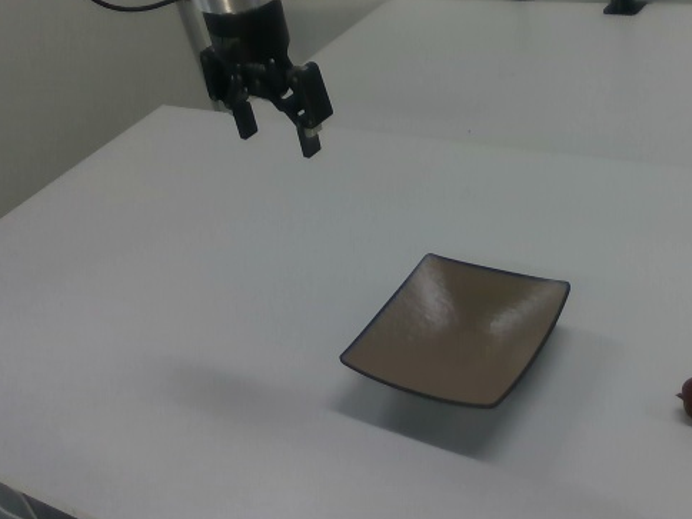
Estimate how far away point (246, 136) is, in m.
0.944
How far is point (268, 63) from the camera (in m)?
0.846
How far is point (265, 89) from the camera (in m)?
0.858
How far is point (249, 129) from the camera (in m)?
0.945
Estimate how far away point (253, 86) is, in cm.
87.8
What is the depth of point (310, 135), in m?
0.879
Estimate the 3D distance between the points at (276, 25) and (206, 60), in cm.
10.9
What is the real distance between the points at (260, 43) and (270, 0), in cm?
4.7
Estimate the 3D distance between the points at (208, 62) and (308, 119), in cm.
13.3
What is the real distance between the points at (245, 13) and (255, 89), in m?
0.084
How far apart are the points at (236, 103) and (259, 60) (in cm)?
10.1
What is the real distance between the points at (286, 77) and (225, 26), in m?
0.078
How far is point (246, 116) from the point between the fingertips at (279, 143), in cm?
4.9
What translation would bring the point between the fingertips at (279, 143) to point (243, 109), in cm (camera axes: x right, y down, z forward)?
-3.9, -3.7, 0.4
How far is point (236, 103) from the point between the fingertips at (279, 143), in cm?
6.1
